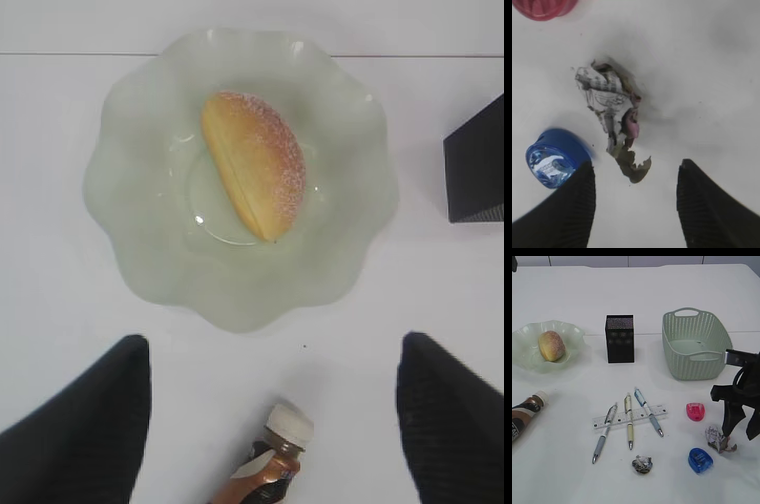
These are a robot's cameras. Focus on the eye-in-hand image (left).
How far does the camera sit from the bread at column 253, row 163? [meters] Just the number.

0.356

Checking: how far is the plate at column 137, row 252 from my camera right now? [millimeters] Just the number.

366

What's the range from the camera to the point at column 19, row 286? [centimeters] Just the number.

40.2

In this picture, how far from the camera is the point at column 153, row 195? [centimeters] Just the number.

39.8

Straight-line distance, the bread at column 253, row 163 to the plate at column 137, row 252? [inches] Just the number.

4.0

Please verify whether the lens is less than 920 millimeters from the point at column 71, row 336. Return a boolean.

True

